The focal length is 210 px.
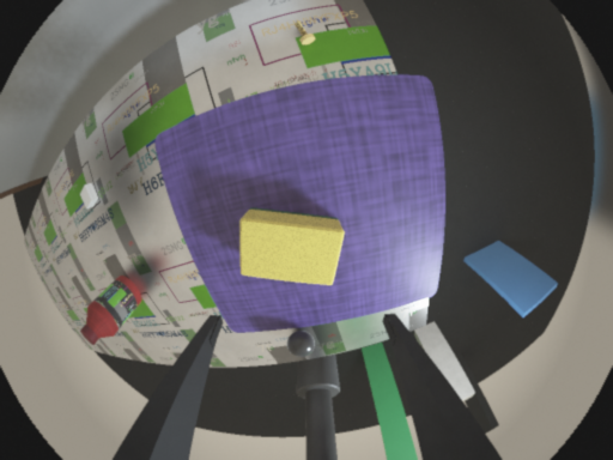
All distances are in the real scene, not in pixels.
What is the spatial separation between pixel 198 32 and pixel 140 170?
179 mm

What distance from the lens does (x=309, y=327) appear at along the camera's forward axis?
281mm

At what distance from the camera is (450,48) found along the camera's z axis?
0.64 metres

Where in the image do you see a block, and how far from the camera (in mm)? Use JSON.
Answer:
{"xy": [89, 195], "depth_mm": 183}

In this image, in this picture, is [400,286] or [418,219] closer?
[418,219]

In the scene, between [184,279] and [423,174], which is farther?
[184,279]

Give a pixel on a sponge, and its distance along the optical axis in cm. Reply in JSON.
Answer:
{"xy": [290, 246], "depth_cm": 18.7}

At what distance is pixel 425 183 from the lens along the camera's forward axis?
0.20 meters

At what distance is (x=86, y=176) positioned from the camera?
186 millimetres

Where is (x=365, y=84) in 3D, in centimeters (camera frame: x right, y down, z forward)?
(5.9, -14.4, 16.5)

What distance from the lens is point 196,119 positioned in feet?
0.57

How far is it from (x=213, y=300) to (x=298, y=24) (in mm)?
346

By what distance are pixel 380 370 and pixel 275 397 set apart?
1.36 m

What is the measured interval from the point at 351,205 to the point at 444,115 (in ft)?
3.52

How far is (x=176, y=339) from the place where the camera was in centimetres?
30.4

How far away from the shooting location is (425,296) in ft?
0.86

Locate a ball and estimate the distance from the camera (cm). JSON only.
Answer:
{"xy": [301, 344], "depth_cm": 24.7}

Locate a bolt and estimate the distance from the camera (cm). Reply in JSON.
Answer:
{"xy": [307, 37], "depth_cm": 13.7}

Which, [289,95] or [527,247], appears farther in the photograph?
[527,247]

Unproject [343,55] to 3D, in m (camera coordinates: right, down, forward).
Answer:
(0.037, -0.174, 0.155)

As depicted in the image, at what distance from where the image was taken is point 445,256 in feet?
3.68

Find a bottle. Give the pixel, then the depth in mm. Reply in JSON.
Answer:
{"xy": [110, 309], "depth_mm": 192}
